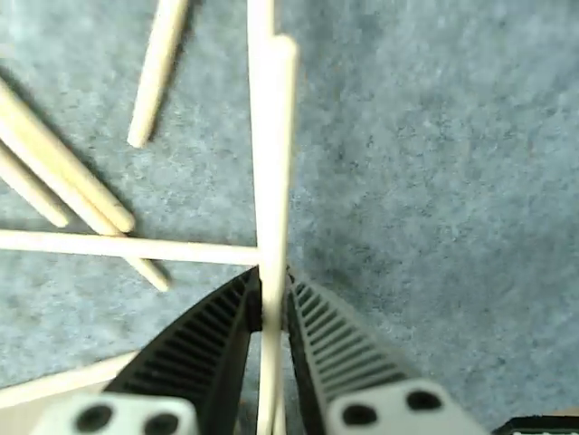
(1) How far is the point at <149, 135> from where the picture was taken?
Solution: About 4.4 in
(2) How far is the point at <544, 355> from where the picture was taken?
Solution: About 6.9 in
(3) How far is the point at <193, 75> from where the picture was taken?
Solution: About 4.1 in
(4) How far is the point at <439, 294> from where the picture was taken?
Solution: About 6.0 in
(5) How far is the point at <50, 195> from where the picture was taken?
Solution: About 4.7 in
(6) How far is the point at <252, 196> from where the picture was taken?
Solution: About 4.9 in
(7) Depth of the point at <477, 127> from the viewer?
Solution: About 4.6 in
